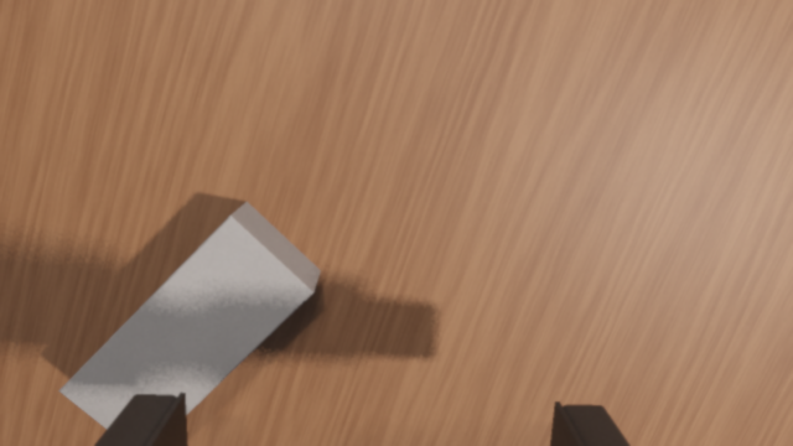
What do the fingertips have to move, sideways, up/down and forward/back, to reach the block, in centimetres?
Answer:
5.3 cm left, 1.7 cm up and 3.4 cm forward to reach the block.
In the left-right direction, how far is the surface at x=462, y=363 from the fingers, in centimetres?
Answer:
I'd say 3.2 cm right.
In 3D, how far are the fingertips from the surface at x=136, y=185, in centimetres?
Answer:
The fingertips are 11.1 cm from the surface at x=136, y=185.
